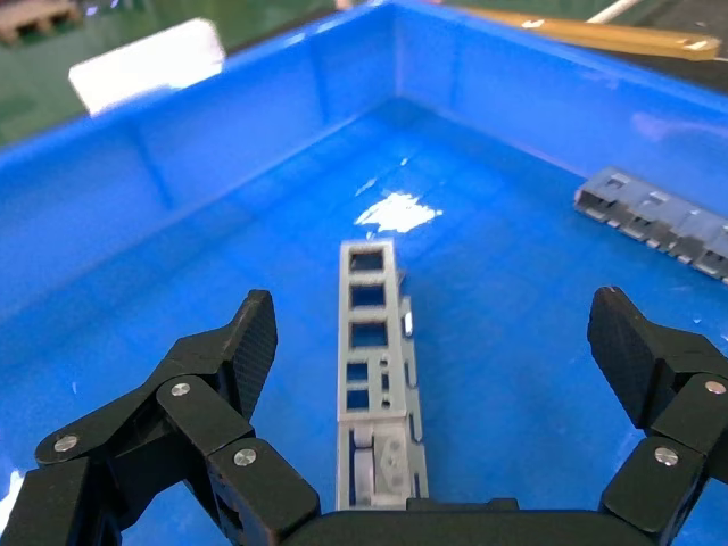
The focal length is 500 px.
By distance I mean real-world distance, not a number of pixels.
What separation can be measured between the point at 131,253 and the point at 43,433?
10.3 cm

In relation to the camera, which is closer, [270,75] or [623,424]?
[623,424]

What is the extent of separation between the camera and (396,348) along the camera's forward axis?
0.624 ft

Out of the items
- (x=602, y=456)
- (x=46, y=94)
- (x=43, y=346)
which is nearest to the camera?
(x=602, y=456)

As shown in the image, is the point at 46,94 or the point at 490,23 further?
the point at 46,94

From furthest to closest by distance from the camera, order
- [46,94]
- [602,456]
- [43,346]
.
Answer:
1. [46,94]
2. [43,346]
3. [602,456]

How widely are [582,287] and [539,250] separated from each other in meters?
0.031

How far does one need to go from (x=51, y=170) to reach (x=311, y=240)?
0.126 meters

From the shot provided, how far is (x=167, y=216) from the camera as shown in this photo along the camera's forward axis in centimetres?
29.3

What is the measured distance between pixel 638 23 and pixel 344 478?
126.5 cm

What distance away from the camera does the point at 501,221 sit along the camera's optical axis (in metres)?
0.279

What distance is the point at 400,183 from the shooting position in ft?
1.004

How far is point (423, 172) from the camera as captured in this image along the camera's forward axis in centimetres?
31.2

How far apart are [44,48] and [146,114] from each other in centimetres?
263.1

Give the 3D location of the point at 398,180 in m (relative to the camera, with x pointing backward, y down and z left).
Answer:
(-0.308, -0.058, -0.022)

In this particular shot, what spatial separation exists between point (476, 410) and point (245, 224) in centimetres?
16.8

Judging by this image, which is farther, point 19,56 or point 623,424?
point 19,56

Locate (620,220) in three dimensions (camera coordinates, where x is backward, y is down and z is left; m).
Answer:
(-0.266, -0.030, -0.143)

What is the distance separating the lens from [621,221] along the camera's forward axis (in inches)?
10.43

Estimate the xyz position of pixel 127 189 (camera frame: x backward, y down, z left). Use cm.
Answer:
(-27.2, -4.4, 12.4)

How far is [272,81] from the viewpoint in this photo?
0.981ft

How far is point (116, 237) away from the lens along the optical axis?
27.9 cm

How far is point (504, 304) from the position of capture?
0.792ft
